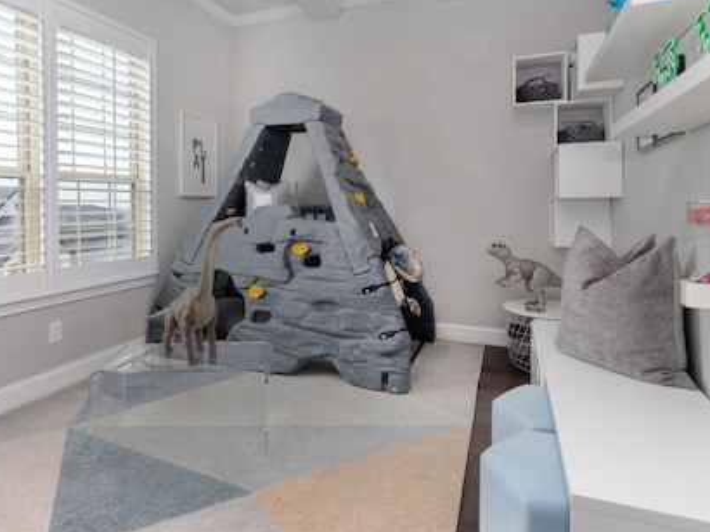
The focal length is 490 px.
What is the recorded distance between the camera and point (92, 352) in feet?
8.96

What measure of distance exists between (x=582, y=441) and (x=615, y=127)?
3.50 ft

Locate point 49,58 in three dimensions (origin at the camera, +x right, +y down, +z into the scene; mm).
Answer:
(-1563, -1057, 2231)

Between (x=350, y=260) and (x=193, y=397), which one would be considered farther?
(x=350, y=260)

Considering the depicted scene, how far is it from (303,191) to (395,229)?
906 millimetres

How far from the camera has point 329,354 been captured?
2.71 meters

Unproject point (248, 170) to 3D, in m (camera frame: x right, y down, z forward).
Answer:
(-0.70, -0.62, 3.04)

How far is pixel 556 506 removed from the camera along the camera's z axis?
3.60 ft

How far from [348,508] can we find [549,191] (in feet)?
7.92

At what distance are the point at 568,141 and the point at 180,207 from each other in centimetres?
253

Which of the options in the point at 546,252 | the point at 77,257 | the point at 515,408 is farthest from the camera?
the point at 546,252

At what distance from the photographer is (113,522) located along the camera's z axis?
5.09ft

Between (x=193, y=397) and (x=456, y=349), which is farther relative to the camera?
(x=456, y=349)

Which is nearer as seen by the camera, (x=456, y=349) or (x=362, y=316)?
(x=362, y=316)

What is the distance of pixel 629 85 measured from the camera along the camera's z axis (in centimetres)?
226

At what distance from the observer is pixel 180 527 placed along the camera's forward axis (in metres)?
1.55

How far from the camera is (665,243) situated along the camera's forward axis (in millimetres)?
1596

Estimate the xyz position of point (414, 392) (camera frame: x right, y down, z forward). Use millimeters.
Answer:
(289, 630, 2631)

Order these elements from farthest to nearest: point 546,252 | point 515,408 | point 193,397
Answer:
point 546,252 > point 193,397 > point 515,408

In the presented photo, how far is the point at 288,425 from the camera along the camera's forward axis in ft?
7.35

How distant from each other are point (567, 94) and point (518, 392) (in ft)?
6.86

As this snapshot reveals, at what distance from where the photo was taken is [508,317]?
11.3 feet

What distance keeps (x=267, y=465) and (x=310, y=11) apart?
3014 millimetres
